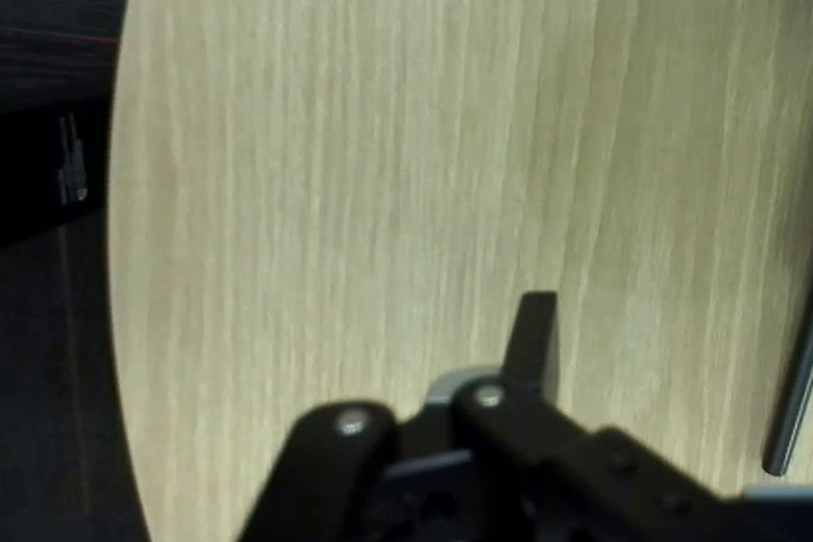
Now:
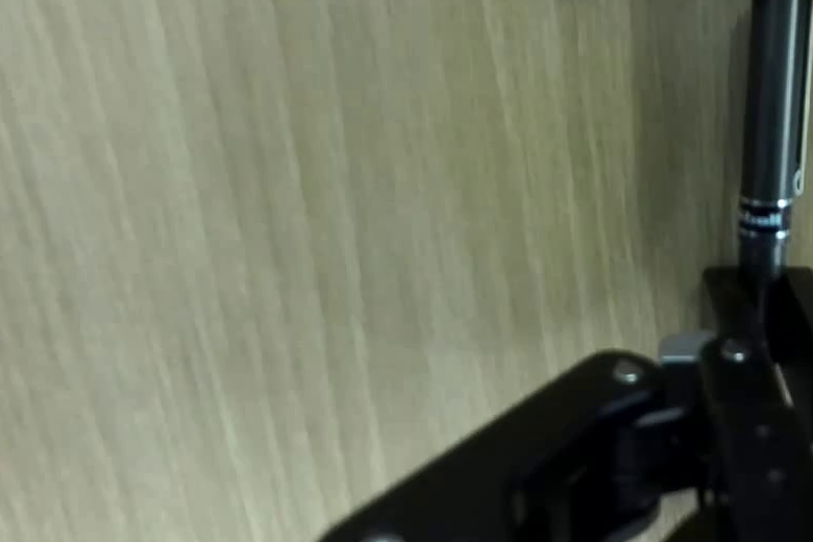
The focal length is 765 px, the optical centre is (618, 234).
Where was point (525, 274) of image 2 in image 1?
[708, 256]
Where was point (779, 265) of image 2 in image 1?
moved
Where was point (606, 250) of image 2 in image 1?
[765, 250]
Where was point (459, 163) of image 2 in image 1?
[684, 173]
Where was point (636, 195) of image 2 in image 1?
[795, 216]
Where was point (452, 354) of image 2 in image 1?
[643, 303]
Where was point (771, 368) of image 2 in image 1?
on the gripper
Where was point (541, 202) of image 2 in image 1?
[731, 209]
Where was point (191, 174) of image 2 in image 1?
[506, 148]
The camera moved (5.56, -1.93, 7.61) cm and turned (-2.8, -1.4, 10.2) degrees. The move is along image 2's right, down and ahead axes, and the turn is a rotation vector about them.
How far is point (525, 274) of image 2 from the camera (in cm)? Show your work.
Match in image 1: (708, 256)
Lens distortion: small
Corrected for the turn = (708, 256) rotated by (2.8, 1.4, -10.2) degrees = (726, 201)
Parallax in x = 726 - 525 = 201 px
Pixels from centre = 726 - 618 = 108 px
Depth = (focal length * move right - pixels from centre * move ahead) / parallax = (765 * 5.56 - 108 * 7.61) / 201 = (4253.4 - 821.88) / 201 = 3431.52 / 201 = 17.1 cm
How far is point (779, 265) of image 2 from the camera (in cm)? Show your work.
Match in image 1: it moved, so can't triangulate
Depth ~ 15.9 cm
